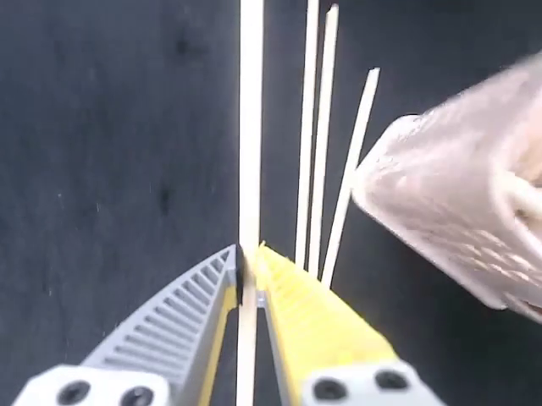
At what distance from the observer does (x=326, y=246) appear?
26.5 cm

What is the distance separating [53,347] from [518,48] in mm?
381

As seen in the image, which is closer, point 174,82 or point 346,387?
point 346,387

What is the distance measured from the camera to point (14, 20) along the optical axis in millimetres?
262

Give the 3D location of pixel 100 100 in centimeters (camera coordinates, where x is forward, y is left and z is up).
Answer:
(26.4, 11.1, 6.7)

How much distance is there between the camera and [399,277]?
266 millimetres

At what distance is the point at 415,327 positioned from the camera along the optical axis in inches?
10.39

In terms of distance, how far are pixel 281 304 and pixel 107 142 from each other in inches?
7.98

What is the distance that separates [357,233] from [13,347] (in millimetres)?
245

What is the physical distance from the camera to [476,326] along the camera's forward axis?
266 millimetres

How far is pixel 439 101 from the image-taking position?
0.271m

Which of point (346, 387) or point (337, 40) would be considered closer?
point (346, 387)

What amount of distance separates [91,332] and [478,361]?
0.263 meters

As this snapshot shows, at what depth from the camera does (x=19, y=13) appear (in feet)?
0.860

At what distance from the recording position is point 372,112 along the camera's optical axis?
270mm

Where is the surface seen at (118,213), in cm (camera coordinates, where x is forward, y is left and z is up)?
(26.2, 9.7, -1.1)

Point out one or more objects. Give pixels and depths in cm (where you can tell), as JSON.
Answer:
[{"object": "loose chopsticks", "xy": [308, 126], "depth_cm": 26.8}, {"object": "basket", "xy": [457, 220]}]
